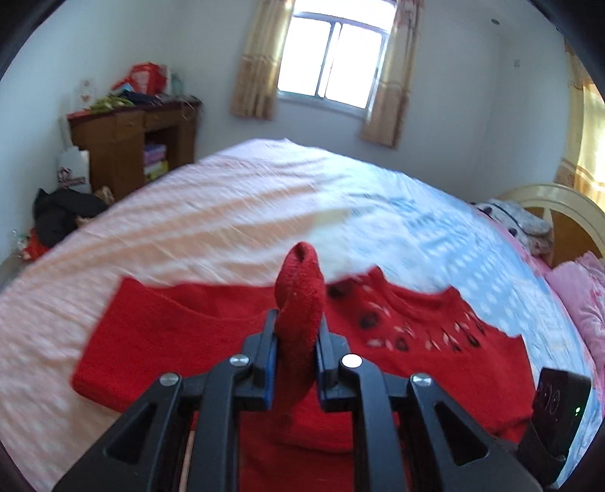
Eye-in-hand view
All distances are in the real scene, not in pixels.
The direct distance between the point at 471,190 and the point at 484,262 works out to 1.82 m.
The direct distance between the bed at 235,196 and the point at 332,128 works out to 1.71 m.
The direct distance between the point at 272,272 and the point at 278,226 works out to 0.10 m.
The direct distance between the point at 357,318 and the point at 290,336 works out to 0.17 m.
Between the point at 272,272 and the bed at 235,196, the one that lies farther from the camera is the bed at 235,196.
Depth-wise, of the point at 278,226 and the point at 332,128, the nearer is the point at 278,226.
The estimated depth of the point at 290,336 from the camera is 0.09 m.
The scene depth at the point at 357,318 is 0.24 m.
